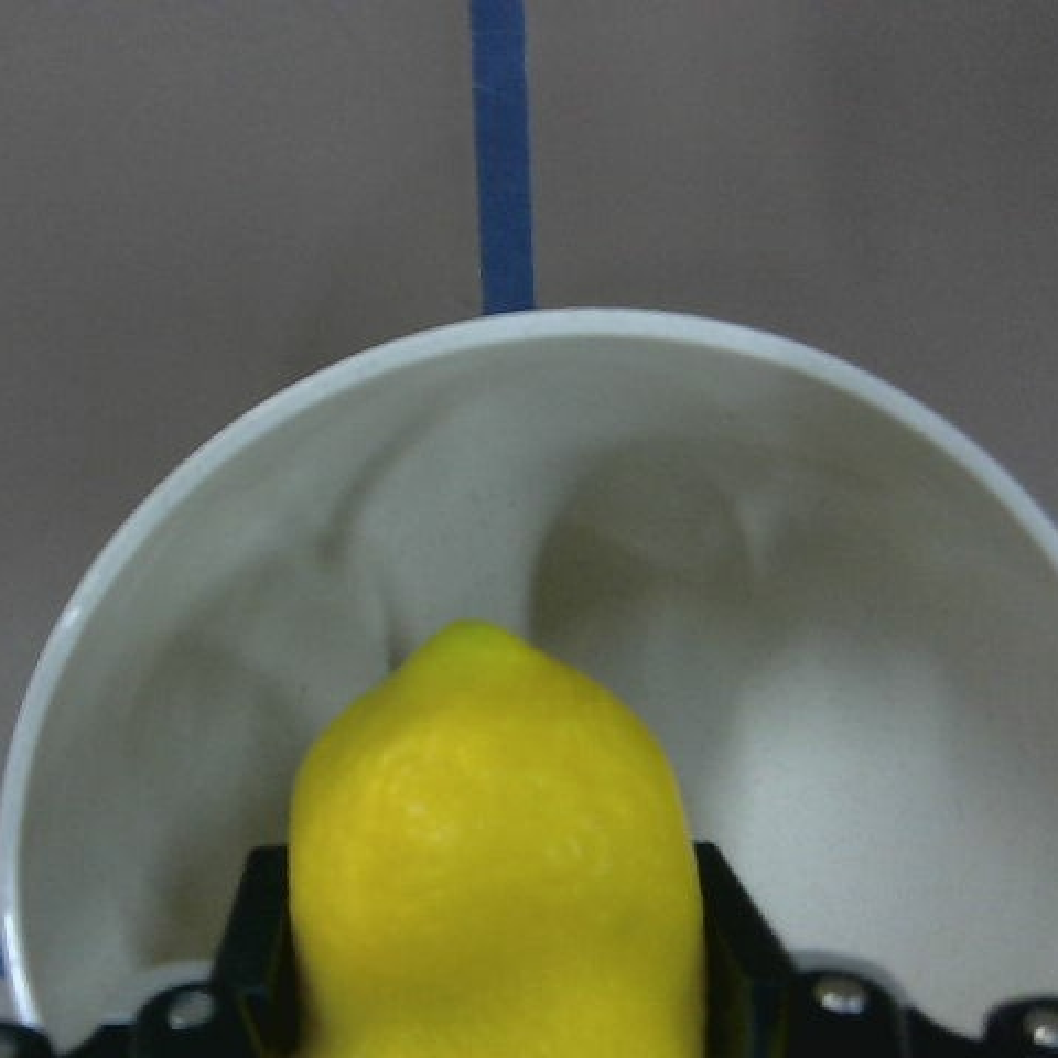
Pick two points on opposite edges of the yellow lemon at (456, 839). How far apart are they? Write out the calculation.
Real size ≈ 5.3 cm
Opposite edges: (289, 839), (688, 839)
Apparent size = 688 - 289 = 399 px
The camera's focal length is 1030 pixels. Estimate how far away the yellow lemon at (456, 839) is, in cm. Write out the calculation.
Distance from the camera = focal length * real size / apparent size = 1030 * 5.3 / 399 = 13.7 cm
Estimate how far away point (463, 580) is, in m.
0.201
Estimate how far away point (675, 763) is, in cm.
20.5
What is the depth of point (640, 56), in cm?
18.8
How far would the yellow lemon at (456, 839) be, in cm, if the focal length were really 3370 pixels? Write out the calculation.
Distance from the camera = focal length * real size / apparent size = 3370 * 5.3 / 399 = 44.8 cm
